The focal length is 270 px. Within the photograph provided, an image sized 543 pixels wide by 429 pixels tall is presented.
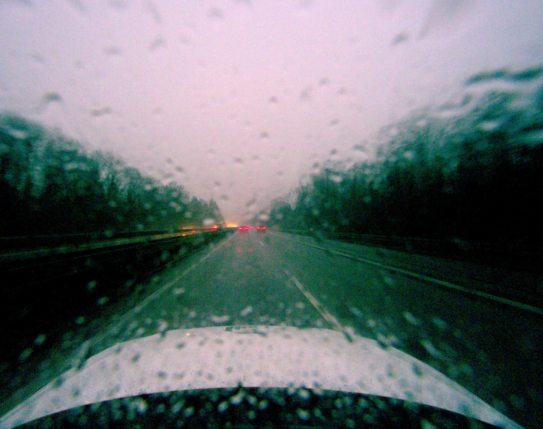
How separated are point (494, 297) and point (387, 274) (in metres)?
2.72

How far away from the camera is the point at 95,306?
4.80 meters

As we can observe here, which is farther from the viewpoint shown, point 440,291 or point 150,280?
point 150,280

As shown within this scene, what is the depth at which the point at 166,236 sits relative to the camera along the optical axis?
14.2 m

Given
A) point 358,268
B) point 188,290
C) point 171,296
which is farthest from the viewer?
point 358,268

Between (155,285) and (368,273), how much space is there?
623cm

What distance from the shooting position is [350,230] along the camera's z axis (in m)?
40.6

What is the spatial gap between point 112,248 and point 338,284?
7142mm

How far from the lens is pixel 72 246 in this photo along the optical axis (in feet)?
20.2

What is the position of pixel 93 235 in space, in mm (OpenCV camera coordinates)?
(-4756, 540, 6684)

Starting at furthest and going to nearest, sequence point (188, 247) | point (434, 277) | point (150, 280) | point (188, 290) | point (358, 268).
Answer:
1. point (188, 247)
2. point (358, 268)
3. point (434, 277)
4. point (150, 280)
5. point (188, 290)

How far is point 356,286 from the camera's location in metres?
6.77

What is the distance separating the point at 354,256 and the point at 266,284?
7.70 meters

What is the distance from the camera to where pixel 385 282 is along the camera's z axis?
728cm

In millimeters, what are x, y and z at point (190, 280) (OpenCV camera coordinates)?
(-2280, 1811, 7252)

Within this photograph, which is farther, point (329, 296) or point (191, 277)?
point (191, 277)

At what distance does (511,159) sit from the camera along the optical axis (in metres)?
25.1

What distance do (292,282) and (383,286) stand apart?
2.20 meters

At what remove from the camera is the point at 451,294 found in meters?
6.26

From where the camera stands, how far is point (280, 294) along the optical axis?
19.3 feet

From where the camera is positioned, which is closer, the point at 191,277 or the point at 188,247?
the point at 191,277

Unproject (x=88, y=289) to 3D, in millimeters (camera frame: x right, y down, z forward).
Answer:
(-3921, 1581, 5316)

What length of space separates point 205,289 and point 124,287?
213 cm
